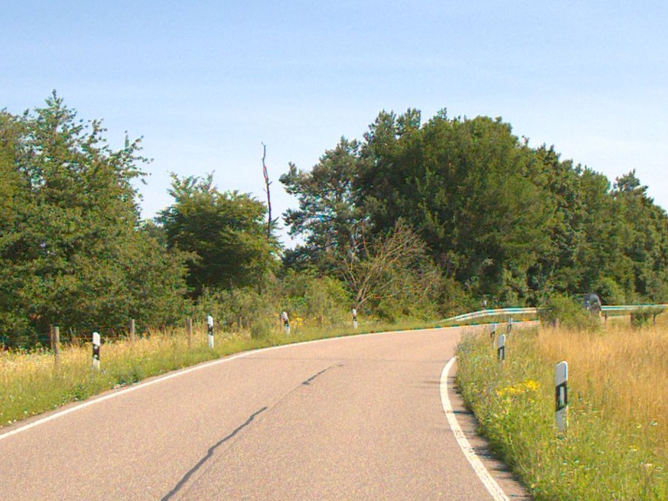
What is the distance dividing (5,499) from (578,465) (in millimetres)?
4709

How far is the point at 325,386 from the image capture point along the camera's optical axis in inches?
889

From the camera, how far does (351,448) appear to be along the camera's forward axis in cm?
1348

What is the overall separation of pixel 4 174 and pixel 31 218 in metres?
5.65

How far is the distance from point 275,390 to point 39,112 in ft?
125

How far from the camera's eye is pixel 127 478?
1108 cm

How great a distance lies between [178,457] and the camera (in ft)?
40.8

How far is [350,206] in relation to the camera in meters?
77.4

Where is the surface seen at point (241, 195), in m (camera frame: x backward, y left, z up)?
(-59.72, 4.39, 2.46)

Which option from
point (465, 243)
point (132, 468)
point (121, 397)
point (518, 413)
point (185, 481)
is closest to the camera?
point (185, 481)

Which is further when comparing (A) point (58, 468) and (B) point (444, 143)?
(B) point (444, 143)

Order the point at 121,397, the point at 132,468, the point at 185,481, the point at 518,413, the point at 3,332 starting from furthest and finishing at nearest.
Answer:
the point at 3,332 > the point at 121,397 > the point at 518,413 > the point at 132,468 > the point at 185,481

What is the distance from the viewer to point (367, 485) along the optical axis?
10.7 meters

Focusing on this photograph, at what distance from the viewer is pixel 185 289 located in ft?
190

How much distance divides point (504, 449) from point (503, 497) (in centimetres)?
268

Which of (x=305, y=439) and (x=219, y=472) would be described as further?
(x=305, y=439)

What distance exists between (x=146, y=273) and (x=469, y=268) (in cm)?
2828

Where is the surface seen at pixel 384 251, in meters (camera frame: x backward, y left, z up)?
(-70.85, -2.83, -0.03)

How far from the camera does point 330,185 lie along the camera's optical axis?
262 ft

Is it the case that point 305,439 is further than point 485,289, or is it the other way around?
point 485,289

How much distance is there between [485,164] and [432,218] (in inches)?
211

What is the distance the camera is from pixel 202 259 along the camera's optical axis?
53234mm

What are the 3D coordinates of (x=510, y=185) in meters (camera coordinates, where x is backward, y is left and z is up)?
(-77.08, -10.68, 3.76)
